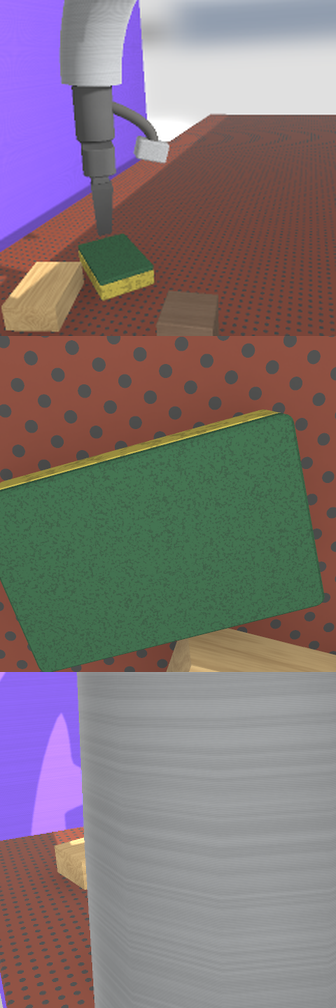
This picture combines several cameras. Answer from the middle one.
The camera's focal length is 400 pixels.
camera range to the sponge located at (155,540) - 5.0in
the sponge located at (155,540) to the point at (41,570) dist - 1.5in
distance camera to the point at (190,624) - 5.4in
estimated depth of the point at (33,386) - 5.4in
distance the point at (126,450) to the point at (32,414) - 1.5in
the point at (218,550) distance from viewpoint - 5.1in
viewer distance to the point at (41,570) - 5.1in
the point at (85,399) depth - 5.5in
